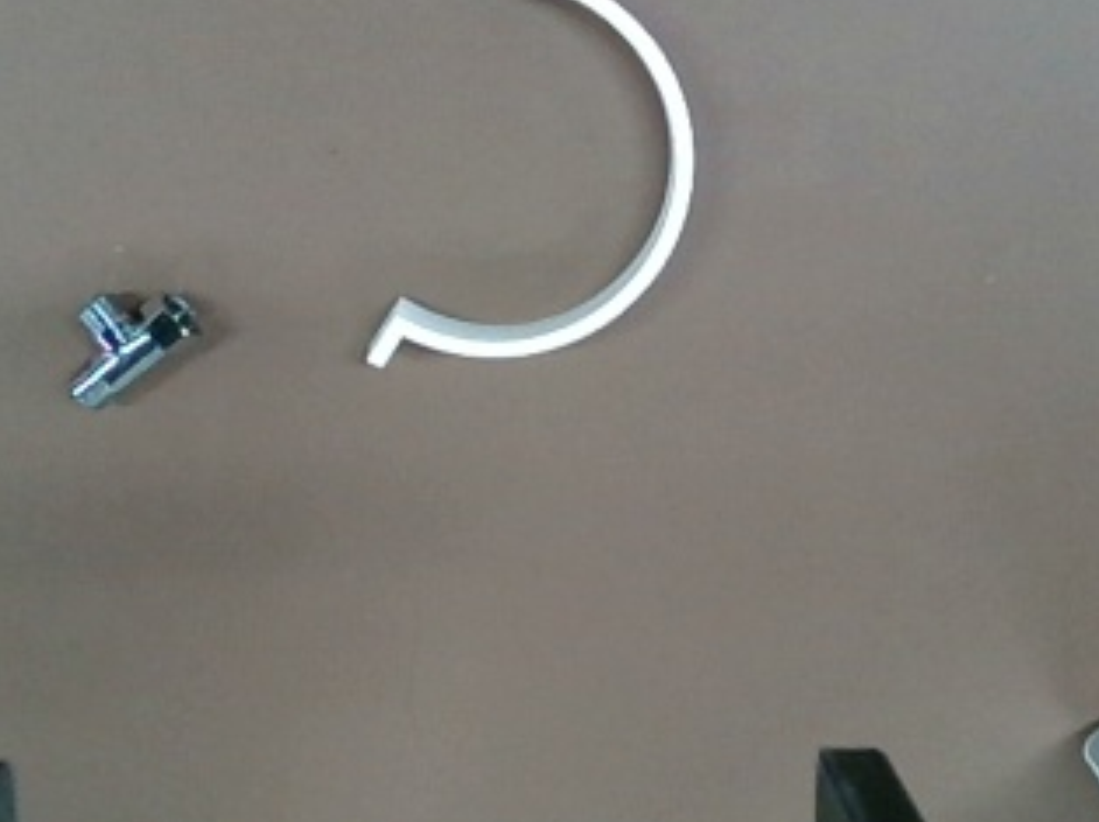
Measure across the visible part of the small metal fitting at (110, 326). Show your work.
True size ≈ 3.7 cm
Endpoints: (91, 302), (147, 370)
Apparent size = √((147 − 91)² + (370 − 302)²) = 88 px
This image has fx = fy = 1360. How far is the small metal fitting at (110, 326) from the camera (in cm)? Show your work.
Depth = focal length × true size ÷ apparent size = 1360 × 3.7 ÷ 88 = 57.2 cm
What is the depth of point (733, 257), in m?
0.57
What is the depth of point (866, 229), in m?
0.57
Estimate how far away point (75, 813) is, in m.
0.62
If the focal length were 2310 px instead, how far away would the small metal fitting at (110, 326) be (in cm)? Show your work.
Depth = focal length × true size ÷ apparent size = 2310 × 3.7 ÷ 88 = 97.1 cm
